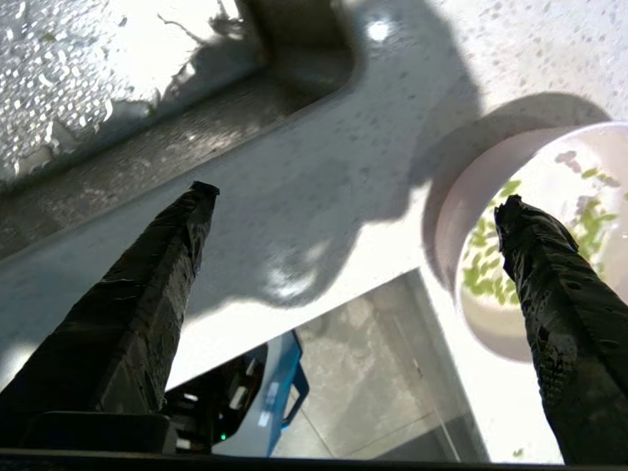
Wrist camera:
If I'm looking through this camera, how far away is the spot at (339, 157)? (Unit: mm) Approx. 224 mm.
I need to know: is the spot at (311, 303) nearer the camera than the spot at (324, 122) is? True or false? False.
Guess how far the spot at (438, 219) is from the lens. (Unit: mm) Approx. 252 mm.
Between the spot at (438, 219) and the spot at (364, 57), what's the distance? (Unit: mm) Approx. 102 mm.
